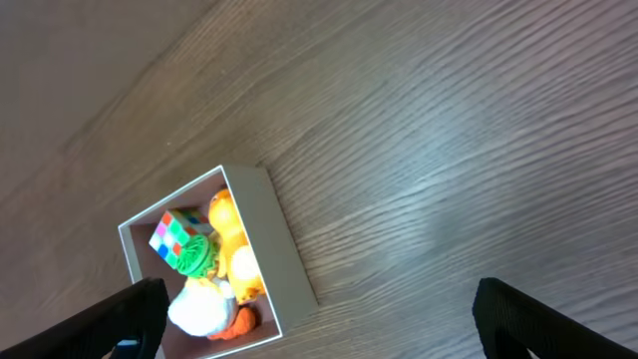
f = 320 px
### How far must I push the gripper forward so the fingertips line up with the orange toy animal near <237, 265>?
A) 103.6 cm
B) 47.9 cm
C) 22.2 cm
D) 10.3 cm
C)

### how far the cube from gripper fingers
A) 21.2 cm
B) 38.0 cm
B)

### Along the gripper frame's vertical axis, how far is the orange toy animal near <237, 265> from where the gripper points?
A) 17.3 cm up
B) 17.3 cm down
B)

